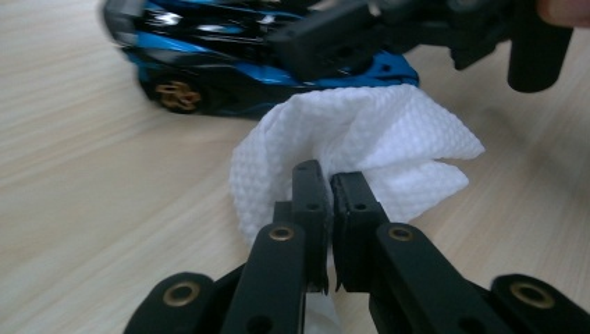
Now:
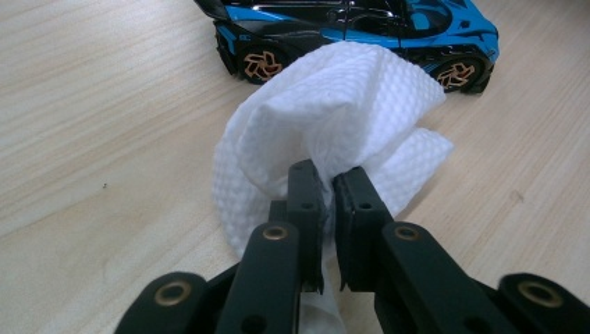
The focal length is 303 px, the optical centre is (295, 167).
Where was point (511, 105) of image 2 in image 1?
hidden
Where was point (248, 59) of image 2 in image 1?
[161, 89]
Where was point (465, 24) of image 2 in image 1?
[386, 68]
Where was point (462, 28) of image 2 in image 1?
[383, 71]
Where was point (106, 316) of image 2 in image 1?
out of view
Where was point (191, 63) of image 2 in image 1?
[111, 86]
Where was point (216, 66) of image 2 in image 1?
[134, 93]
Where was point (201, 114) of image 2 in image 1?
[110, 140]
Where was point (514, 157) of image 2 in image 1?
hidden
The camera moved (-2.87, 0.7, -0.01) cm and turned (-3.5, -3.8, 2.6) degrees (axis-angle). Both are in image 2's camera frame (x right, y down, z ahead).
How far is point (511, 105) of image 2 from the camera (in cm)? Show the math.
Same point in image 1: hidden, so can't triangulate
Depth by eye ≈ 15.3 cm
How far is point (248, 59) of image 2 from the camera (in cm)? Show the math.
Same point in image 1: (161, 89)
Lens distortion: small
With the camera's turn undone = (161, 89) rotated by (3.5, 3.8, -2.6) degrees = (179, 77)
Parallax in x = 179 - 248 = -69 px
Pixels from centre = 179 - 295 = -116 px
Depth = (focal length * move right - pixels from centre * move ahead) / parallax = (303 * (-2.87) - (-116) * (-0.01)) / (-69) = (-869.61 - 1.16) / (-69) = -870.77 / (-69) = 12.6 cm
